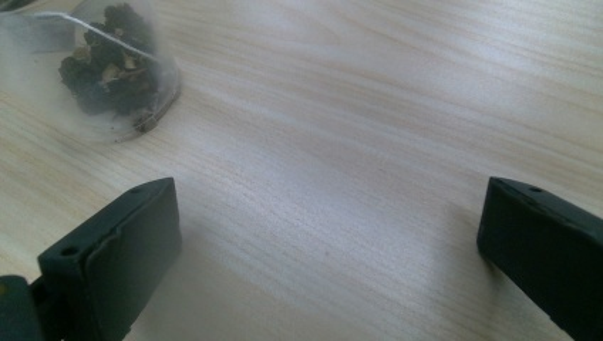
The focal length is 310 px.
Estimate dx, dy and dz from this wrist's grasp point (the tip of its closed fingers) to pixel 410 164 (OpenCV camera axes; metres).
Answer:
(0.032, -0.009, 0.003)

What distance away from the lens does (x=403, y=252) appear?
0.333ft

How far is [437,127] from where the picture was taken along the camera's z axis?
4.83 inches

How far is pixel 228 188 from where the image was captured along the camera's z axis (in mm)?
113

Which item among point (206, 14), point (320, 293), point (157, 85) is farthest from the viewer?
point (206, 14)

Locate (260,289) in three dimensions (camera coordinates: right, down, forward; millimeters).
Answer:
(-13, 38, 97)

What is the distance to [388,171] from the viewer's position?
11.4cm

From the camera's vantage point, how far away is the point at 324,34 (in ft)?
0.478

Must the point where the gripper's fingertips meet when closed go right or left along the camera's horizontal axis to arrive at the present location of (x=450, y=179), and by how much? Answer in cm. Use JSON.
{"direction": "right", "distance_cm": 4.6}

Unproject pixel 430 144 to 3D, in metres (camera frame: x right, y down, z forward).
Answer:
(0.050, -0.010, 0.119)

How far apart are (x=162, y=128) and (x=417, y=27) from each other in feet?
0.408

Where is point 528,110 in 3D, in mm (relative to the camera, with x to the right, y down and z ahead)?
(93, -25, 126)

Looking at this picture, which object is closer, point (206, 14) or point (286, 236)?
point (286, 236)

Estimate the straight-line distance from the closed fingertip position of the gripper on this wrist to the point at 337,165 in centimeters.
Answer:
1.0

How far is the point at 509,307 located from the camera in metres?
0.094

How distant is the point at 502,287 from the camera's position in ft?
0.316

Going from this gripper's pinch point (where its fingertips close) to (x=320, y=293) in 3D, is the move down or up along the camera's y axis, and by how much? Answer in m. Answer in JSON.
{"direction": "down", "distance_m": 0.032}

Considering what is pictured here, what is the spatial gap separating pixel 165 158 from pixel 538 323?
0.444 ft

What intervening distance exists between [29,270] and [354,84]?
0.136 m

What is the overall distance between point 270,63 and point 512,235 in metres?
0.111

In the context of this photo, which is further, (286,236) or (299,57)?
(299,57)

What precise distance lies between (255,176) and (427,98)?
3.08 inches

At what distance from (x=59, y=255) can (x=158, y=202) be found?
0.025 m

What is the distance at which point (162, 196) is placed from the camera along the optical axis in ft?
0.256

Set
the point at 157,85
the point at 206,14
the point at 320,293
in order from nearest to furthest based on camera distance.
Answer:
the point at 320,293 < the point at 157,85 < the point at 206,14

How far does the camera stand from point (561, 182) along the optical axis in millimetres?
112
